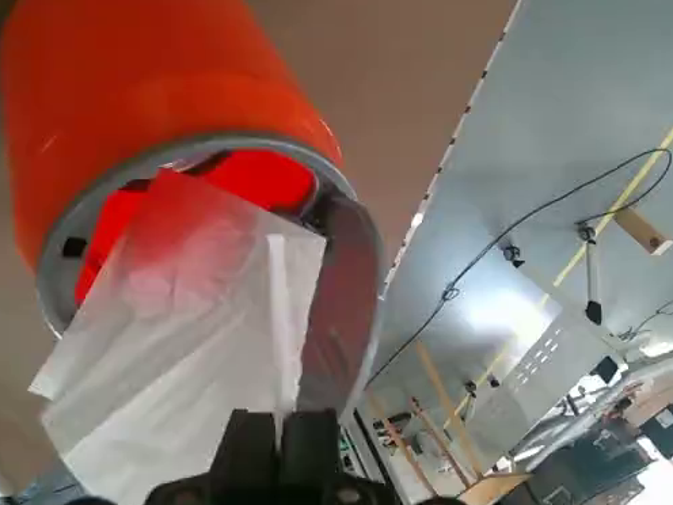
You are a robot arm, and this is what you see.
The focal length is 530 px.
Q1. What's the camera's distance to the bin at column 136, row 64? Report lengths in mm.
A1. It's about 237 millimetres away.

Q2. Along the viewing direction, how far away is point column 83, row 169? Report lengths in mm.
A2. Looks like 211 millimetres.

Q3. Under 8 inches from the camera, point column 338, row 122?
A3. no

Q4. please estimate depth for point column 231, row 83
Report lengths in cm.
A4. 23.7 centimetres or so.

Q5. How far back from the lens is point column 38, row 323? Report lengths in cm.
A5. I'd say 51.7 centimetres.

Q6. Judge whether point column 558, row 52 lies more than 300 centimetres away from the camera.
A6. no

